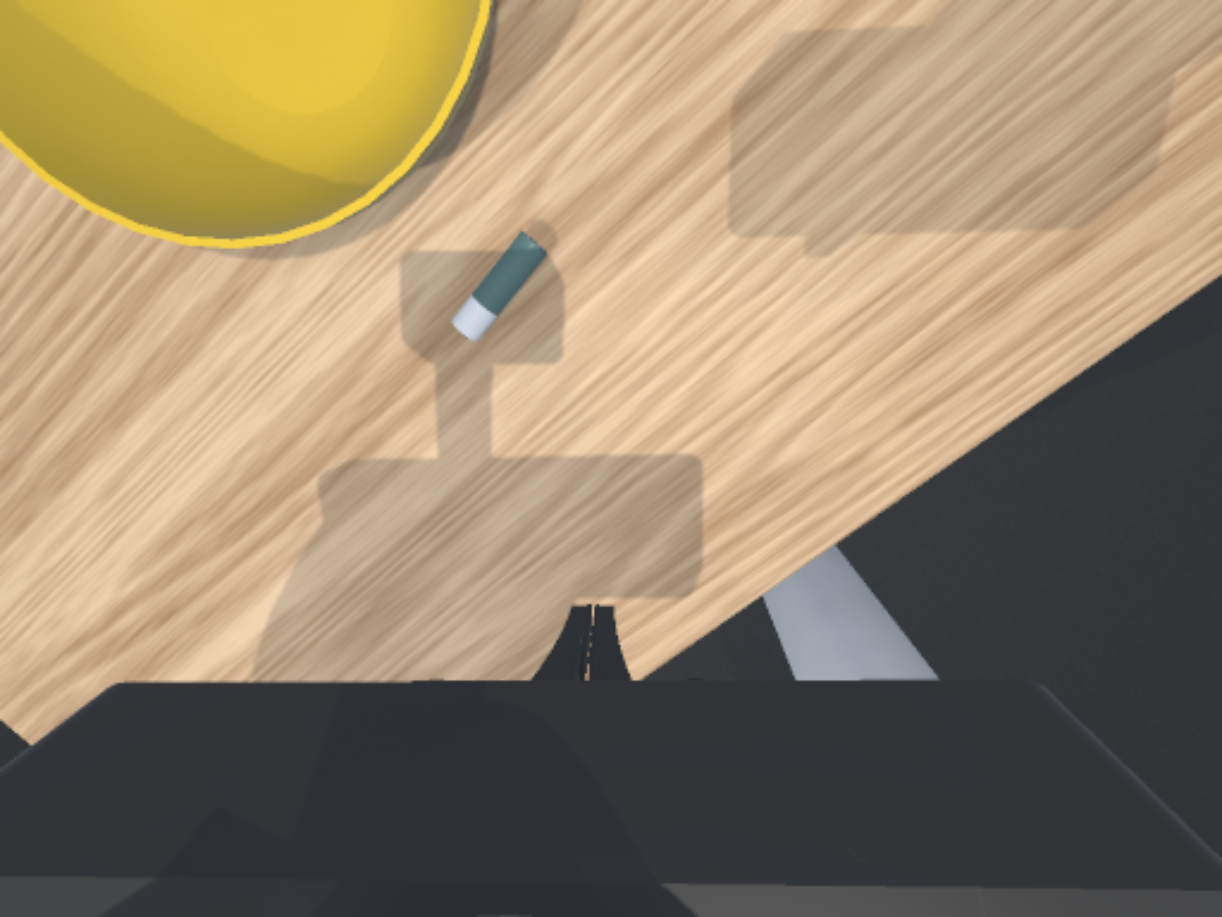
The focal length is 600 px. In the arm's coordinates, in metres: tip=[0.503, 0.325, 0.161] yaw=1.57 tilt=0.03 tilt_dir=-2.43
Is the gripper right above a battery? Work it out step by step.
Battery: at (500, 287)
Going straight down, the gripper lands at: (622, 445)
Error right in the picture ≈ -0.050 m
Error up in the picture ≈ 0.073 m
Picture right, in the arm's axes = (cos(yaw), sin(yaw)) = (cos(1.57), sin(1.57)) = (0.001, 1.000)
Picture up, in the arm's axes = (-sin(yaw), cos(yaw)) = (-1.000, 0.001)
Move = error right * picture right + error up * picture up = -0.050 * (0.001, 1.000) + 0.073 * (-1.000, 0.001) = (-0.073, -0.050) m
Goal = tip + move = (0.503, 0.325) + (-0.073, -0.050) = (0.430, 0.275) m
Length of the move = sqrt((-0.073)^2 + (-0.050)^2) = 0.088 m
Lined up (within 0.02 m)? 0.088 >= 0.02, so no
